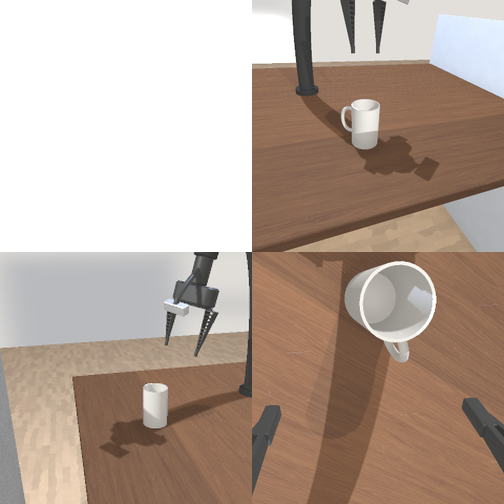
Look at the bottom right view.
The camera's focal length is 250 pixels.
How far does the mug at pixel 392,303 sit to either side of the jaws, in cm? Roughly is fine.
5 cm right
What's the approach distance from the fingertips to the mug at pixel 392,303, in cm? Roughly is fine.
Approximately 23 cm
